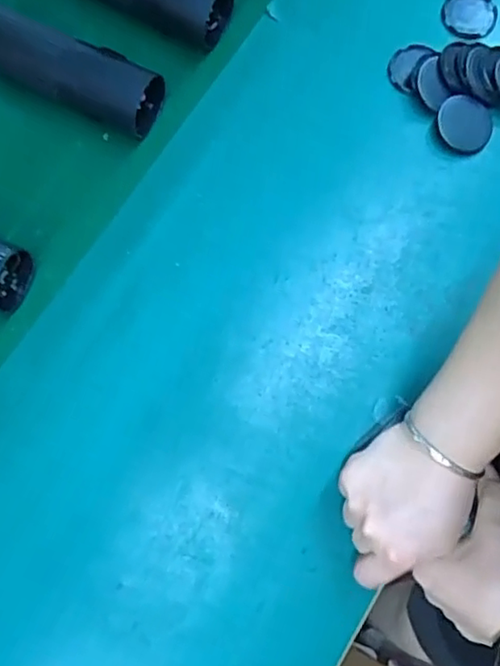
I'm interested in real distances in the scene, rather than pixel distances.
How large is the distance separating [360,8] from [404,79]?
9.0cm

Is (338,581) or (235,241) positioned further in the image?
(235,241)

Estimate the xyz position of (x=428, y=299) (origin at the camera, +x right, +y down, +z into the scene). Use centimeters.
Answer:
(14.9, -2.8, 50.6)

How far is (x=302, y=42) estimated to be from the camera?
0.567m

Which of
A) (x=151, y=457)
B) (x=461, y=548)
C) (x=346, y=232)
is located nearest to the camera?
(x=461, y=548)

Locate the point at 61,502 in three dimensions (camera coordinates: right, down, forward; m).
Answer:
(-0.147, 0.132, 0.466)

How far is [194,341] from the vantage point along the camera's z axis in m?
0.495

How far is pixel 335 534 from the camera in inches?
18.04

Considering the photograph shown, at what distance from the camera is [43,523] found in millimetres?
462

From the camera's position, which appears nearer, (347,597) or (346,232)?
(347,597)

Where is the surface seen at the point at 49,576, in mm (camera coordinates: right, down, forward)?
(-152, 184, 452)

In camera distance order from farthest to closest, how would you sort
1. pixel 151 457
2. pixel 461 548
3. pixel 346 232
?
1. pixel 346 232
2. pixel 151 457
3. pixel 461 548

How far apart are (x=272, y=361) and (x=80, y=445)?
0.167m

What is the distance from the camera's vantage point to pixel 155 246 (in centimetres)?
52.4

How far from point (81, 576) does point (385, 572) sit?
226mm

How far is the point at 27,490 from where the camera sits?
465mm

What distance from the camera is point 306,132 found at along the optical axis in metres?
0.557

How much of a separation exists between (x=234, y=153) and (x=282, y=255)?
11.3 centimetres

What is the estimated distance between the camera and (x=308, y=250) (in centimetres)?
52.0

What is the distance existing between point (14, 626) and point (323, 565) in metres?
0.234

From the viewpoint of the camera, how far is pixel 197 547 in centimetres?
46.0

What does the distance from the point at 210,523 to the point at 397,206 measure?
30.9 cm

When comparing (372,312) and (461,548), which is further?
(372,312)
